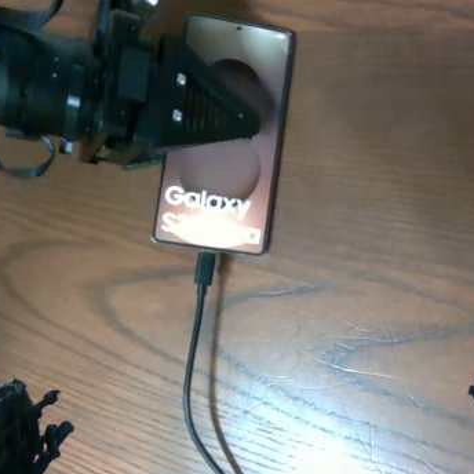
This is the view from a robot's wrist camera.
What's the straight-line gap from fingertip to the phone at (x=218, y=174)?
23.9 centimetres from the fingertips.
